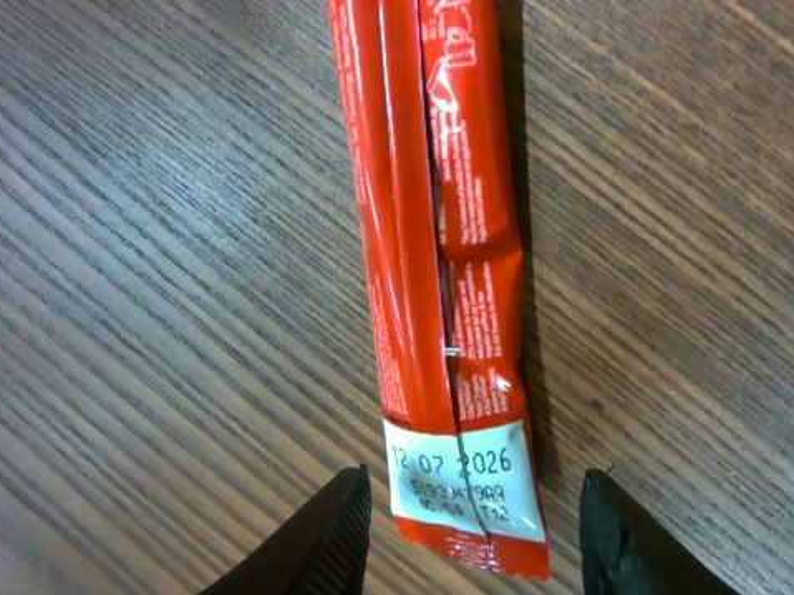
- How far is the white printed label near (463, 481) from where the fingertips are? Report lengths in mm. Use a full sentence.
- From the fingertips, the distance to the white printed label near (463, 481) comes to 3 mm.
